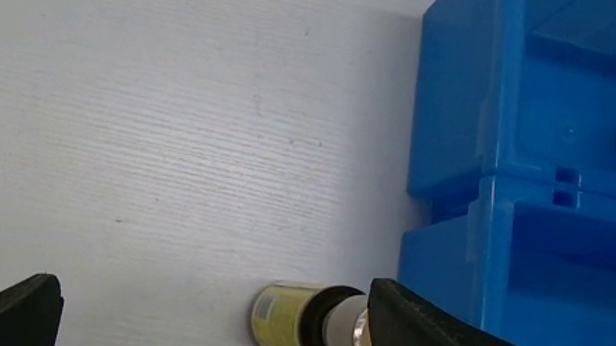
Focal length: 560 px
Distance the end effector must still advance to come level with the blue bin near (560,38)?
25.7 centimeters
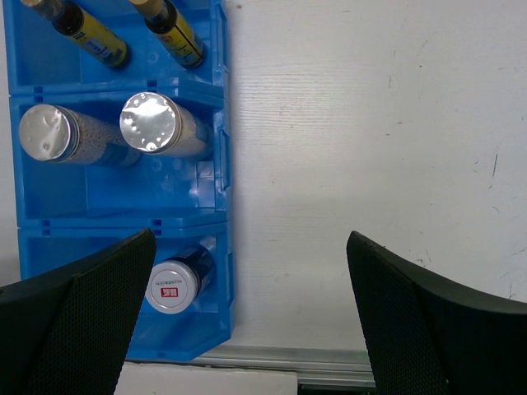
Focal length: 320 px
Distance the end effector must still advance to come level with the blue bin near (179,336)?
3.8 centimeters
